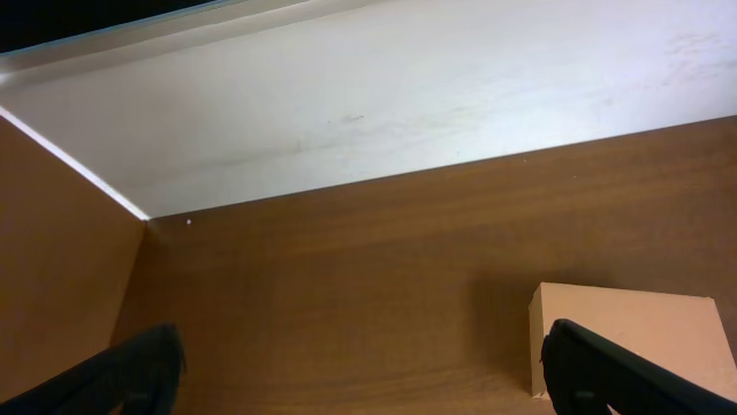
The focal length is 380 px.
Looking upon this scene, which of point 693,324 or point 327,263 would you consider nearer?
point 693,324

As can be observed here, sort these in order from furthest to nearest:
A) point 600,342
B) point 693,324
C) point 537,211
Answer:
point 537,211 > point 693,324 > point 600,342

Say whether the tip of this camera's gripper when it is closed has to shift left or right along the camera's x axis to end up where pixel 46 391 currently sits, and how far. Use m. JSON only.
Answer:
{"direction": "left", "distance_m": 0.052}

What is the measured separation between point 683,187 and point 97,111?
1.006 metres

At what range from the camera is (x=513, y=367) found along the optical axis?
0.546 m

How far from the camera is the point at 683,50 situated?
58.8cm

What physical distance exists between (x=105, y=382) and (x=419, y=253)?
2.062ft

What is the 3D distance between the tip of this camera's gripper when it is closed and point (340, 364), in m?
0.545

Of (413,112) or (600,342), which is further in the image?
(413,112)

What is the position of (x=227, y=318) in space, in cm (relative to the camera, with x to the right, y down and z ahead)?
(-25.8, 20.0, 67.6)

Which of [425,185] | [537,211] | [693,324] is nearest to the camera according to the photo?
[693,324]

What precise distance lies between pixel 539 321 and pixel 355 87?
1.447 ft

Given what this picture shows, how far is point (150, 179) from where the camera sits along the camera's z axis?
2.428 feet

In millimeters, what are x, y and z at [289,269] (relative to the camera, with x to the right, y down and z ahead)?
(-152, 115, 709)

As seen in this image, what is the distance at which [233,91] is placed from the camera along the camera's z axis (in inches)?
23.23

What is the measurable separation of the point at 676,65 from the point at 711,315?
41.2cm

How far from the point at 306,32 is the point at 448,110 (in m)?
0.274

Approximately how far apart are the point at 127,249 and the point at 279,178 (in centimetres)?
35.8

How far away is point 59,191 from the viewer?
2.171 feet

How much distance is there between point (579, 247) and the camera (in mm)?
629

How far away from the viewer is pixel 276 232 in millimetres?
765

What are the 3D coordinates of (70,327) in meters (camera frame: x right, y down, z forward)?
(-0.512, 0.204, 0.633)

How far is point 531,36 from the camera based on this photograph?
551 mm

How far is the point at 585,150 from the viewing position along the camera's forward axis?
73.6 cm

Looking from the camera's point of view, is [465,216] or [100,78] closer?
[100,78]

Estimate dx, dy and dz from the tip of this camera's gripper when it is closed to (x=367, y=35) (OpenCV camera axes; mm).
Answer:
(-2, -280, 434)

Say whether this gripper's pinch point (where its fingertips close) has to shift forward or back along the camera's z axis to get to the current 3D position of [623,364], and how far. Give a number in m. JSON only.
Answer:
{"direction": "back", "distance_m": 0.025}
